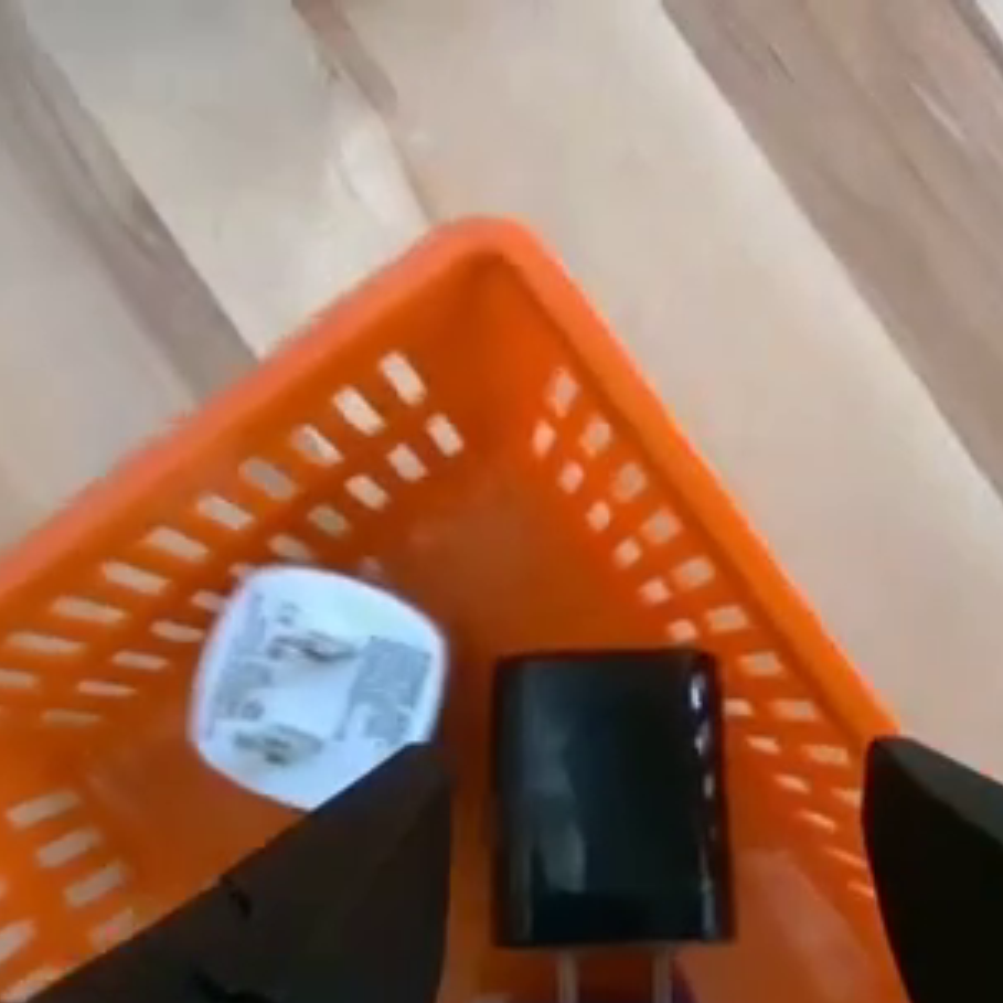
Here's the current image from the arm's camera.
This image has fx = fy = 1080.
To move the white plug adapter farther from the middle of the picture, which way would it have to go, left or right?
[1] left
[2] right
1
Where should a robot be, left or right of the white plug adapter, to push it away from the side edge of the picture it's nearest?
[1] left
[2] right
1
